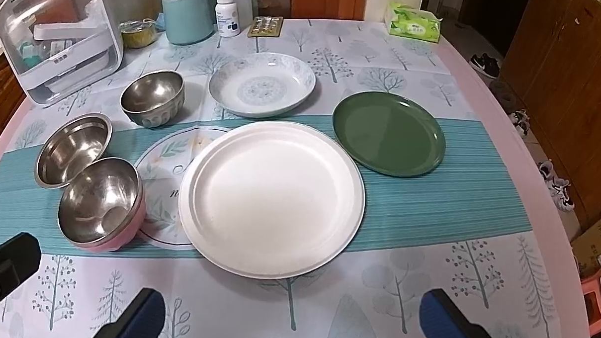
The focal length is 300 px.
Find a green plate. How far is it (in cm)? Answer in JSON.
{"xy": [389, 133], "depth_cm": 44.0}
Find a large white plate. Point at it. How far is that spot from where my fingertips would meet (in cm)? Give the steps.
Where the fingertips would meet: at (295, 286), depth ≈ 12.9 cm
Large white plate: at (270, 197), depth ≈ 38.3 cm
Forward = object depth - fingertip depth = 38.3 - 12.9 = 25.4 cm
Right of the fingertips ≈ -2.9 cm
Down from the fingertips ≈ -4.2 cm
Total distance = sqrt(forward^2 + right^2 + down^2) = sqrt(25.4^2 + (-2.9)^2 + (-4.2)^2) = 25.9 cm
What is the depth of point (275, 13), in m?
0.699
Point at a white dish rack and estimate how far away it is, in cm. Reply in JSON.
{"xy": [58, 31], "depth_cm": 40.2}
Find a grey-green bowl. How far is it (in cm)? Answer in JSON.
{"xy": [152, 97], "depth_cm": 45.0}
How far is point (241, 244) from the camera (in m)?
0.345
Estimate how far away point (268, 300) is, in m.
0.312
